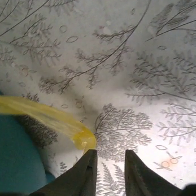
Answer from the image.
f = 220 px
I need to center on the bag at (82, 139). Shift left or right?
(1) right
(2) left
(2) left

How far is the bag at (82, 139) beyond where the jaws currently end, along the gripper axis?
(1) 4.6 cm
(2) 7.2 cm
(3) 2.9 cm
(1) 4.6 cm

